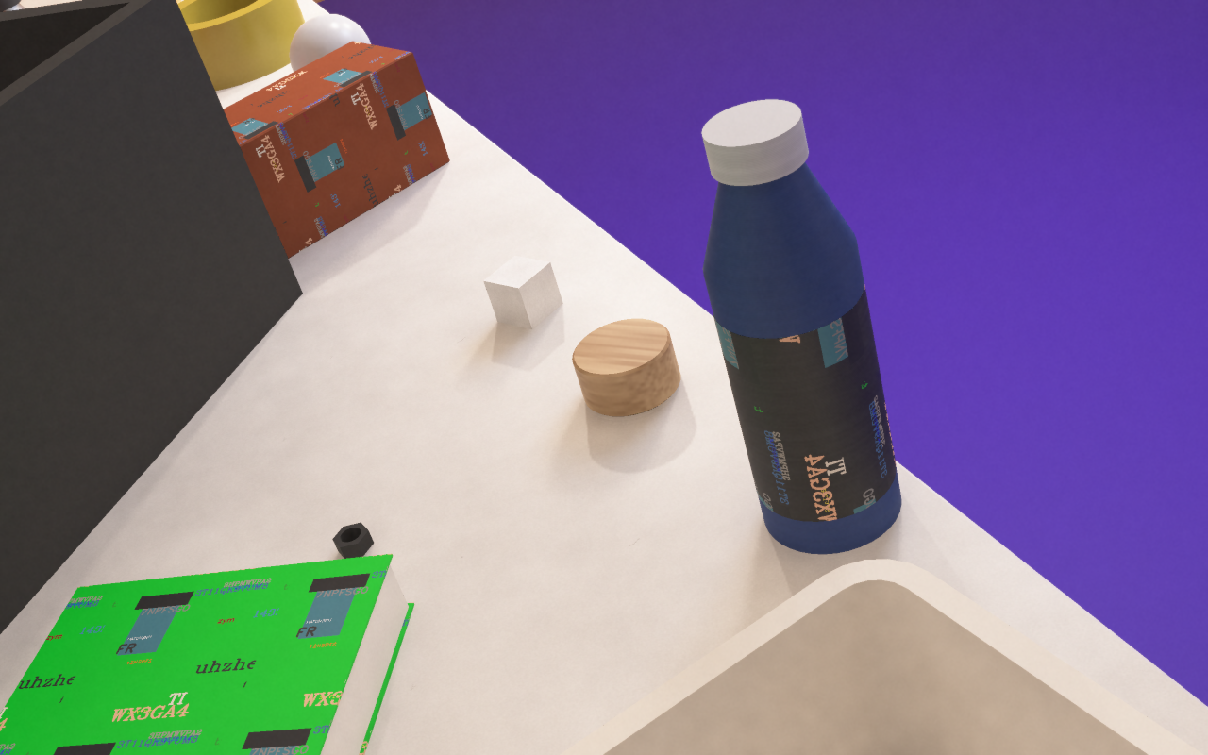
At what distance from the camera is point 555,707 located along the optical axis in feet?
1.486

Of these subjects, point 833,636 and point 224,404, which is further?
point 224,404

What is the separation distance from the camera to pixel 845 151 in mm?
2103

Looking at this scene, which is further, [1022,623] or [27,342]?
[27,342]

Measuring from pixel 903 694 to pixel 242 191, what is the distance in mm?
446

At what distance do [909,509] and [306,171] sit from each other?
0.426 m

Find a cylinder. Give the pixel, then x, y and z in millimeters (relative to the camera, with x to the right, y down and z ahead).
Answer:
(627, 367), at (9, -4, 566)

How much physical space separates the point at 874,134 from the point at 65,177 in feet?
5.521

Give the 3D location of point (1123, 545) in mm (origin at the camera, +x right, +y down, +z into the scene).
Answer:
(484, 157, 1308)

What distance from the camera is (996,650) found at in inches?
13.13

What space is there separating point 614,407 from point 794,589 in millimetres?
133

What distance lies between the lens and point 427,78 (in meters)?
2.818

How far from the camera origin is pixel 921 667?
1.222ft

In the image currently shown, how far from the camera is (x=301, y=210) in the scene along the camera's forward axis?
780 mm

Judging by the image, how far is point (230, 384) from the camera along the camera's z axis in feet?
2.238

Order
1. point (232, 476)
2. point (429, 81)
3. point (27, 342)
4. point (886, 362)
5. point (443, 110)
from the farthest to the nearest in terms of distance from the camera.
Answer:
1. point (429, 81)
2. point (886, 362)
3. point (443, 110)
4. point (232, 476)
5. point (27, 342)

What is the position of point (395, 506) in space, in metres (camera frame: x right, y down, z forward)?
(-0.084, 0.052, 0.565)

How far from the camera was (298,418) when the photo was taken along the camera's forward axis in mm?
640
